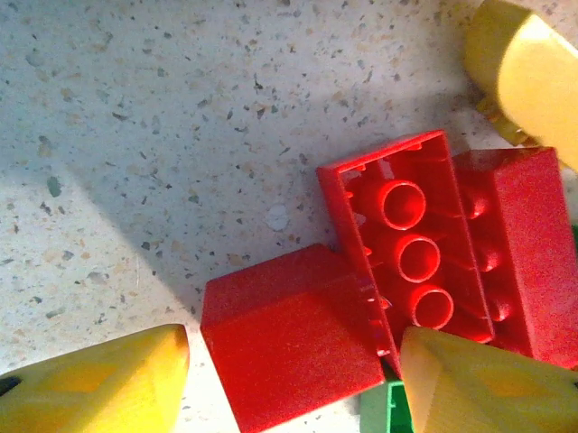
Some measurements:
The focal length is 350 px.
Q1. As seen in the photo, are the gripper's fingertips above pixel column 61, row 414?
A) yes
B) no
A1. A

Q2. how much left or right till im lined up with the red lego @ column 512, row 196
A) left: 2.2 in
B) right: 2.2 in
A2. B

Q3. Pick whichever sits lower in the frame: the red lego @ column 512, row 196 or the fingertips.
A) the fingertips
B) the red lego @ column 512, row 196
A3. A

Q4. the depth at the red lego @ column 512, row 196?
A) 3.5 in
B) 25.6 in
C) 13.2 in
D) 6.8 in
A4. A

